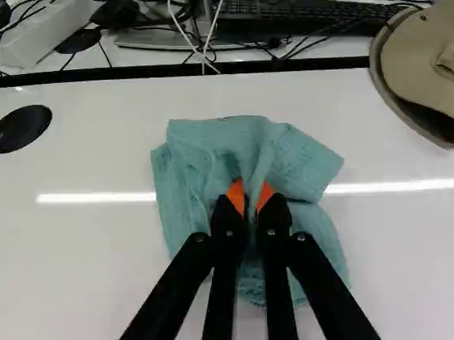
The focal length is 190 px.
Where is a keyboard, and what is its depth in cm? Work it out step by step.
Location: (277, 18)
Edge pixels: (218, 17), (391, 17)
Span in pixels = 391 - 218 = 173 px
True span ≈ 33.3 cm
Distance from the camera = focal length · true span / span in pixels = 190 · 33.3 / 173 = 36.6 cm
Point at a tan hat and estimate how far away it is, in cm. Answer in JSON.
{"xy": [433, 72], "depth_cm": 29.6}
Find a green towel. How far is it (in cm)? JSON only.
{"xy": [206, 155], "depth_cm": 18.9}
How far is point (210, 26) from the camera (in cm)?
34.4
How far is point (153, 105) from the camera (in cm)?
28.7
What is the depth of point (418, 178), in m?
0.228
